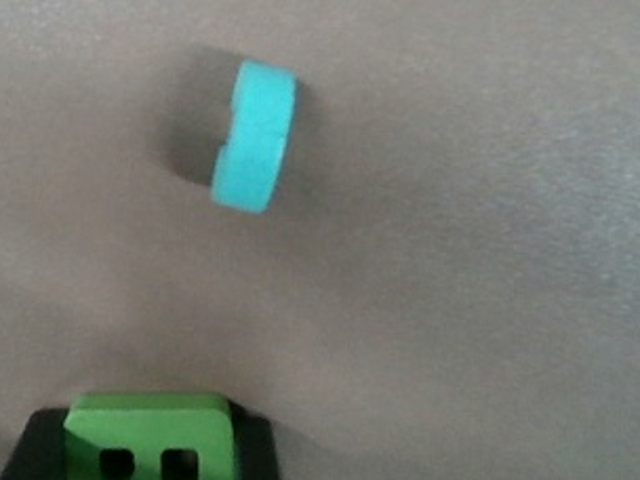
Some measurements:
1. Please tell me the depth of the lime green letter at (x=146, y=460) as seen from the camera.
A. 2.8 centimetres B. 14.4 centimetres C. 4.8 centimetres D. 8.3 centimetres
B.
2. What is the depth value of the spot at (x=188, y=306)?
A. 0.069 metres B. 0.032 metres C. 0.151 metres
C.
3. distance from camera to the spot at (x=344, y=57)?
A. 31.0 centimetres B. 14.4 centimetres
B.
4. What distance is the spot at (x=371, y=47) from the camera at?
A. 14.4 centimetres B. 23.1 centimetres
A.
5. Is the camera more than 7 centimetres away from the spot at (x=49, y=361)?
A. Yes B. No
A.
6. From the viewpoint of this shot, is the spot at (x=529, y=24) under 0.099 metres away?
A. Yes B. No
B.
